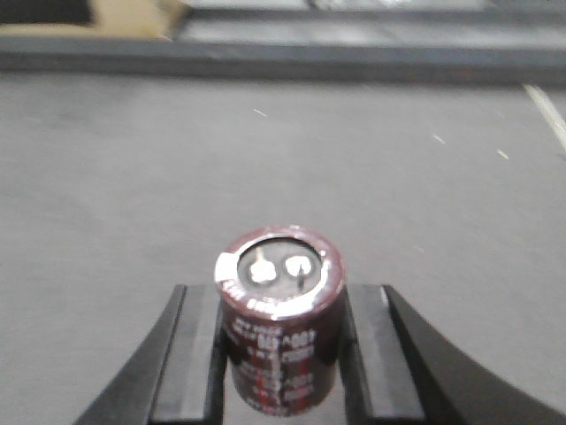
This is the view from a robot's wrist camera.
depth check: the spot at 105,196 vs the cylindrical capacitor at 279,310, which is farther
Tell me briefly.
My answer is the spot at 105,196.
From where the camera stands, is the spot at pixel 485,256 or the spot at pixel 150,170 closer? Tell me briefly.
Closer: the spot at pixel 485,256
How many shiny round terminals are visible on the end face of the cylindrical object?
There are two shiny round terminals visible.
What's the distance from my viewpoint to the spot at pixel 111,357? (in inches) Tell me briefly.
Around 17.1 in.
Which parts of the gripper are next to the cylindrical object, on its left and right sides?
Fingers
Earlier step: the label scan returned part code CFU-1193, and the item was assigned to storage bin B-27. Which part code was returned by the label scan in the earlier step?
CFU-1193
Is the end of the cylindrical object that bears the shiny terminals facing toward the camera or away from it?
Toward the camera
